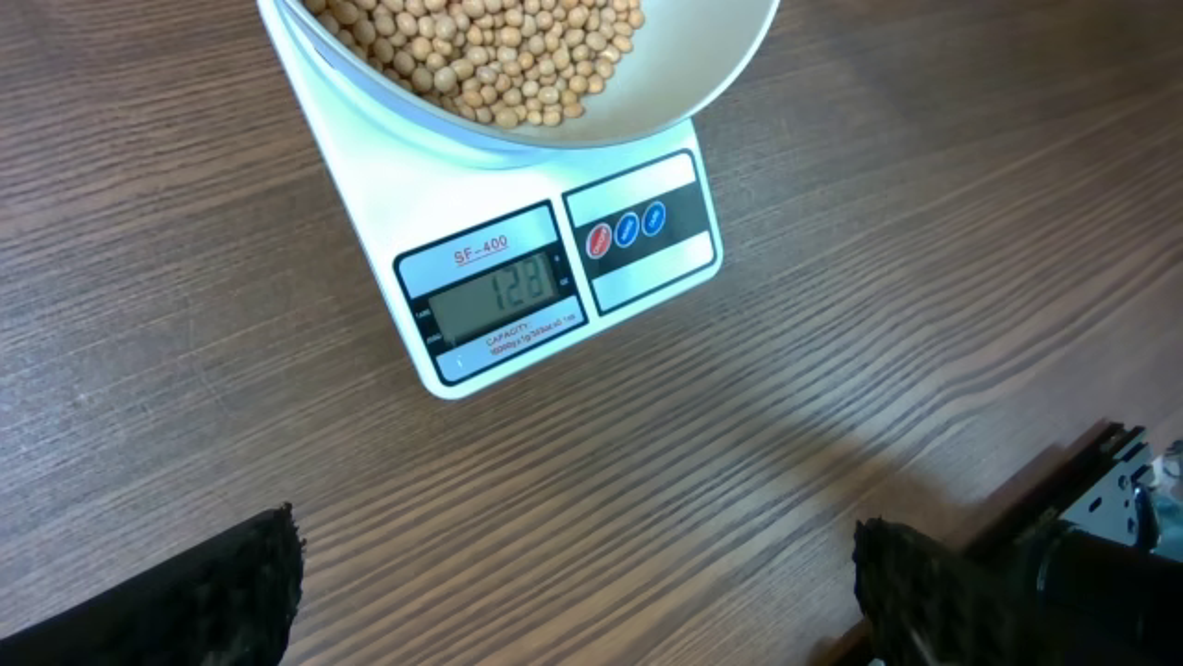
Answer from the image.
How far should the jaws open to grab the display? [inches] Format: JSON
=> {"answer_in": 0.8}
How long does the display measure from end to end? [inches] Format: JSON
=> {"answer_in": 2.0}
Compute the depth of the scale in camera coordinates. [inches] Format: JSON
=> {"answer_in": 9.6}
